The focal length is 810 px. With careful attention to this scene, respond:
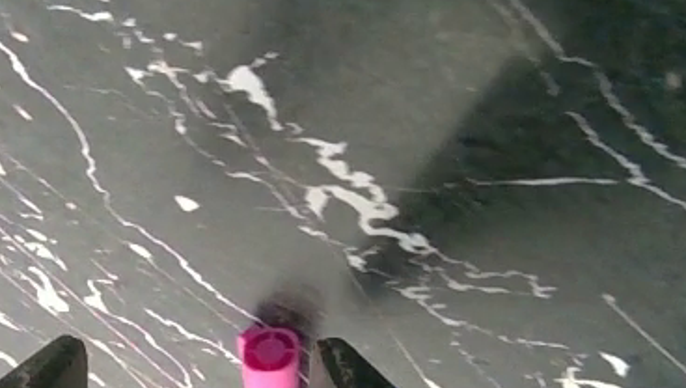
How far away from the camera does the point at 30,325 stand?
0.227 metres

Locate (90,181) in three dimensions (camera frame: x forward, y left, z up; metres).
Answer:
(0.150, 0.048, 0.002)

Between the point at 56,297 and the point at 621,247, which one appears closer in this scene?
the point at 621,247

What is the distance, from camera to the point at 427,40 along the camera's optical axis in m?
0.096

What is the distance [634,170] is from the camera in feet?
0.328

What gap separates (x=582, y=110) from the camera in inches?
3.79

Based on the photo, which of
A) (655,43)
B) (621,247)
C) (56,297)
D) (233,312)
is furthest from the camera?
(56,297)

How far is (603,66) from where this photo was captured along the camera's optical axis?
0.091 m

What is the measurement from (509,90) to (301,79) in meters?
0.027

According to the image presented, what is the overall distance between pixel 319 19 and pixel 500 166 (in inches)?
1.18

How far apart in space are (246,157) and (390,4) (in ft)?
0.134

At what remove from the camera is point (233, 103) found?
11.7cm

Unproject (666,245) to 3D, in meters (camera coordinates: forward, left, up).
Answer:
(0.107, -0.040, -0.007)

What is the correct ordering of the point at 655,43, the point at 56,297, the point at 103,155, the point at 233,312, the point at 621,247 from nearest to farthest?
the point at 655,43 < the point at 621,247 < the point at 103,155 < the point at 233,312 < the point at 56,297

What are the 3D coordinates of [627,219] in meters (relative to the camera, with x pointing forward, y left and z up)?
(0.106, -0.035, -0.003)

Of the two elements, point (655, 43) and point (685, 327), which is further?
point (685, 327)

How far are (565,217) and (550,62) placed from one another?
25mm

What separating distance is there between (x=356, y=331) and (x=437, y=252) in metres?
0.035

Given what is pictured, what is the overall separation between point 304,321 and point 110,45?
6.9cm

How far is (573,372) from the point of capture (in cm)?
13.7

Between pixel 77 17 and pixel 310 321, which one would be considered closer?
pixel 77 17

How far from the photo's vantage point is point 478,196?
0.113 meters

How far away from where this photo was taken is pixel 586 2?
0.086 metres
